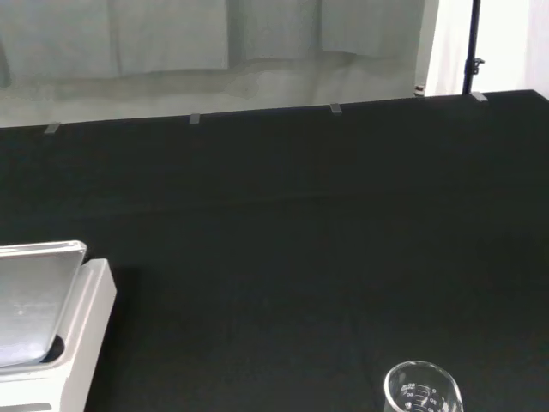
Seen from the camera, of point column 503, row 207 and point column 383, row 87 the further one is point column 383, row 87.
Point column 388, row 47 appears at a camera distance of 1.27 m.
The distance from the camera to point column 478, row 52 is 1.35 m.
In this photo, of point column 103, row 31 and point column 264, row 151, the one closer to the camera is point column 264, row 151.
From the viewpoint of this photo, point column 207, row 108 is 1.29 m away.
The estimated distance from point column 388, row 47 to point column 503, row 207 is 0.68 m.
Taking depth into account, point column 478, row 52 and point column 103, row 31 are 0.91 m apart.
